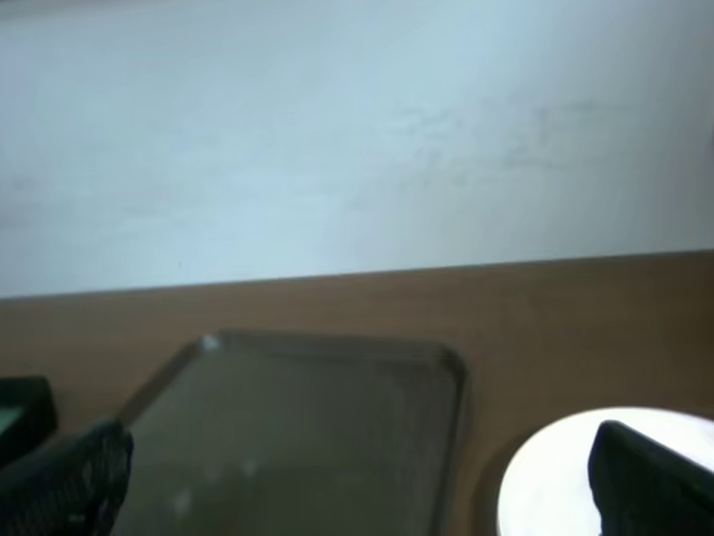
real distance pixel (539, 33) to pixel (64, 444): 23.2 in
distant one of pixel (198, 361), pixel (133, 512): Pixel (198, 361)
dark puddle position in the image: No dark puddle in this image
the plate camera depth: 12.3 in
